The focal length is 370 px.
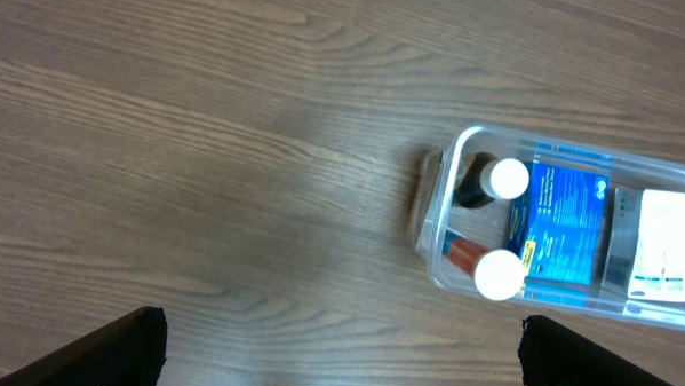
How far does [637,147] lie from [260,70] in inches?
16.09

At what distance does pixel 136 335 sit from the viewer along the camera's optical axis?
0.082m

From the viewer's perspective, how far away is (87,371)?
0.220ft

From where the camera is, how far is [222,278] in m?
0.364

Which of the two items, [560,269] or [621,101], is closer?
[560,269]

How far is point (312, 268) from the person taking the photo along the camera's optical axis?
37.2 centimetres

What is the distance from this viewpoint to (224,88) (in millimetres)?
359

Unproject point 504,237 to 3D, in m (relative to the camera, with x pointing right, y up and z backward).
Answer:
(0.171, -0.047, -0.389)

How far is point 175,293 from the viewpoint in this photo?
1.184ft

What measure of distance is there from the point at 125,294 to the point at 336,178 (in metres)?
0.235

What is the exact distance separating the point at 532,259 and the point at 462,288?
11.7cm

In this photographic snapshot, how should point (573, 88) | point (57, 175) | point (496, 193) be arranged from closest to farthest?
1. point (496, 193)
2. point (57, 175)
3. point (573, 88)

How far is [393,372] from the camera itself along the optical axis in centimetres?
38.3

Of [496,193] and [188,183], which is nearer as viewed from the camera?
[496,193]

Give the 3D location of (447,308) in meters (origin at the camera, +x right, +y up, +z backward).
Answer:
(0.110, -0.121, -0.387)

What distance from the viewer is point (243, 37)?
1.177 feet

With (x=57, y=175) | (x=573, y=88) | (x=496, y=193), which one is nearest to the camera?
(x=496, y=193)

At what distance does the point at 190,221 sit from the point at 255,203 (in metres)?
0.065

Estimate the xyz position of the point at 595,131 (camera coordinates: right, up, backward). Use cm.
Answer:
(27.1, 6.6, -39.5)

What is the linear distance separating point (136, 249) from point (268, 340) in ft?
0.513

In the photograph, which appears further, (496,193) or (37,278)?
(37,278)

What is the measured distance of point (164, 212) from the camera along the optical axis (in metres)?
0.357

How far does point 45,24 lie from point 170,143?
15.6 centimetres
